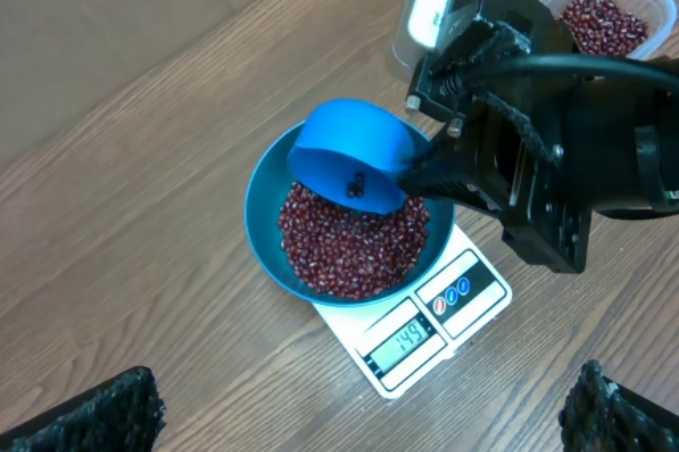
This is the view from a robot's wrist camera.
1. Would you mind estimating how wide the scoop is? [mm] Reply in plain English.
Just about 69 millimetres.
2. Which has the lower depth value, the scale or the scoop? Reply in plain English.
The scoop is closer to the camera.
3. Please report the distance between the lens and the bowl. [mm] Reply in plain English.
Somewhere near 361 millimetres.
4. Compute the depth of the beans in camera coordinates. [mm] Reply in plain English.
Somewhere near 379 millimetres.
